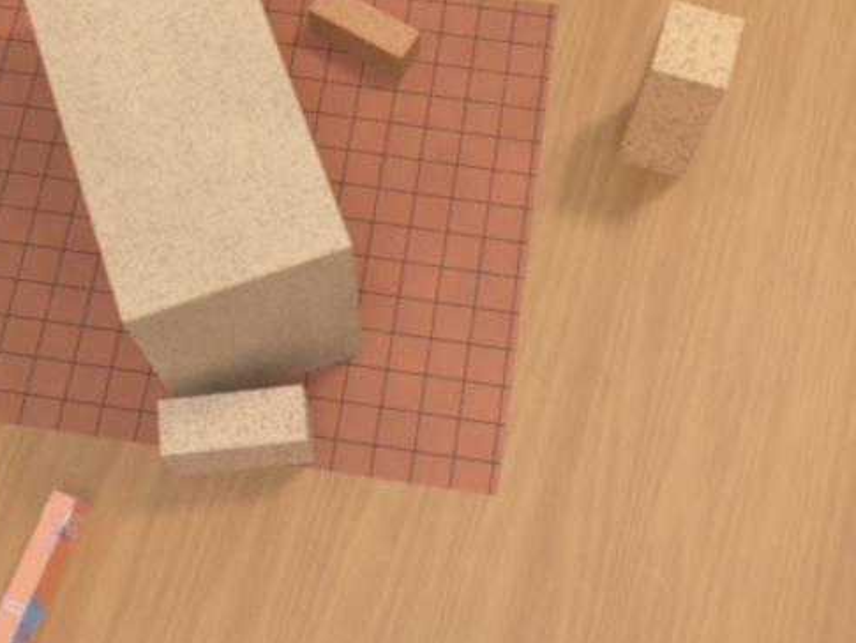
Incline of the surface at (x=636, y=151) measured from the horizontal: 90 deg
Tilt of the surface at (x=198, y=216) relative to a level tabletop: 0 deg
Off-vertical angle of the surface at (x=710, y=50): 90 deg
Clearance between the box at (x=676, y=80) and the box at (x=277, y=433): 19.6 cm
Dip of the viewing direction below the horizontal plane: 72 deg
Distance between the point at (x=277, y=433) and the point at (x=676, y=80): 22.7 cm
